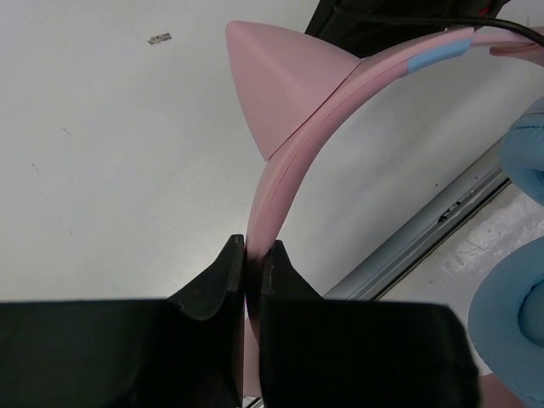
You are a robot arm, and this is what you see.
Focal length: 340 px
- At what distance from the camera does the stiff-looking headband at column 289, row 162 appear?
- 11.8 centimeters
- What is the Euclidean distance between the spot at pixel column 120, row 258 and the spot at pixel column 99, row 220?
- 5.7 centimeters
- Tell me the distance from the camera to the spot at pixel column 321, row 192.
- 40.2 centimeters
